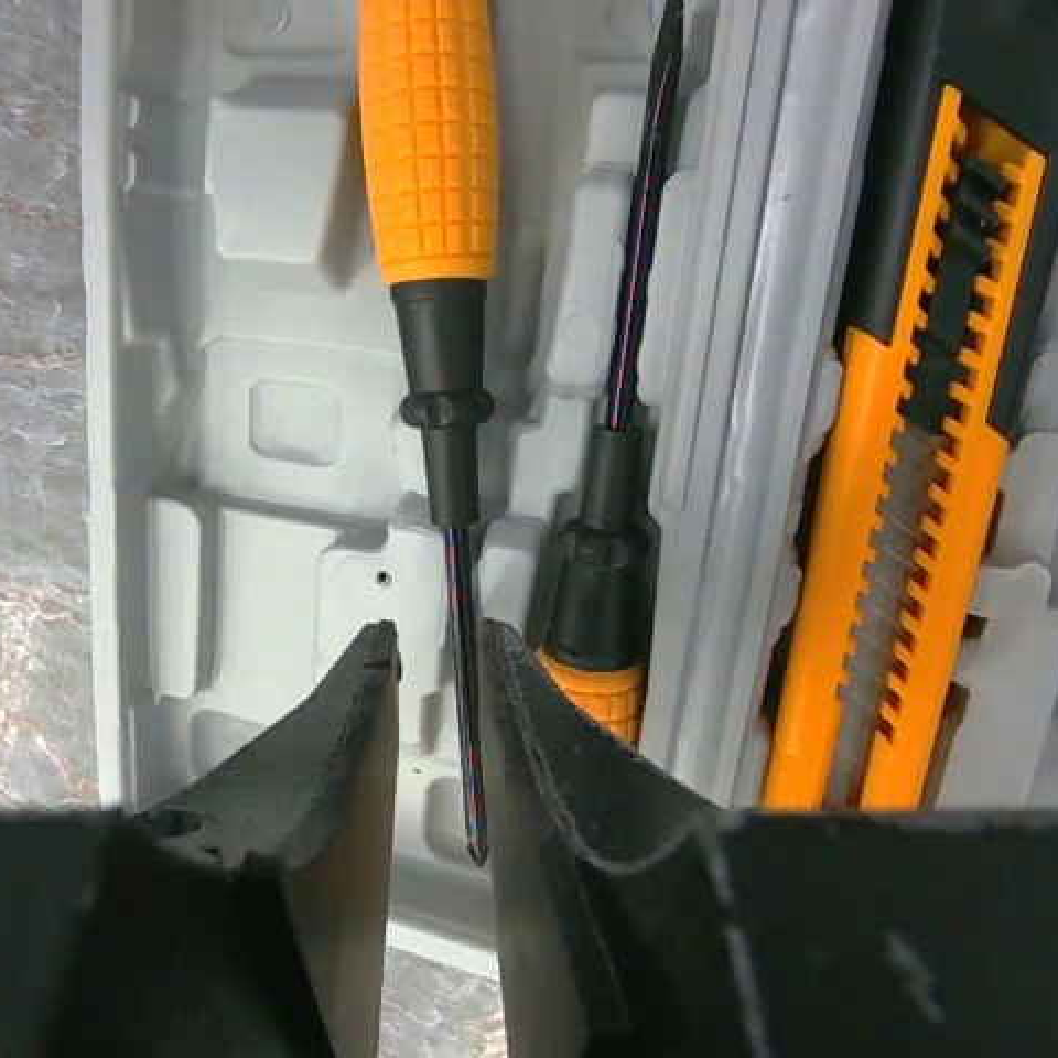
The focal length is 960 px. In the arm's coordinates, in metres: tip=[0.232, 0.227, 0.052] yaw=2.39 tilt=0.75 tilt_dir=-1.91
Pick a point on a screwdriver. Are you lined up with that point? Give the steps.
Screwdriver: pixel (428, 78)
Spot straight below the gripper: (489, 600)
Gap right in the image: about -0.008 m
Gap up in the image: about 0.087 m
Image right, in the arm's axes = (cos(yaw), sin(yaw)) = (cos(2.39), sin(2.39)) = (-0.731, 0.683)
Image up, in the arm's axes = (-sin(yaw), cos(yaw)) = (-0.683, -0.731)
Move = gap right * image right + gap up * image up = -0.008 * (-0.731, 0.683) + 0.087 * (-0.683, -0.731) = (-0.054, -0.069) m
Goal = tip + move = (0.232, 0.227) + (-0.054, -0.069) = (0.178, 0.158) m
Length of the move = sqrt((-0.054)^2 + (-0.069)^2) = 0.088 m
Lined up (within 0.02 m)? 0.088 >= 0.02, so no
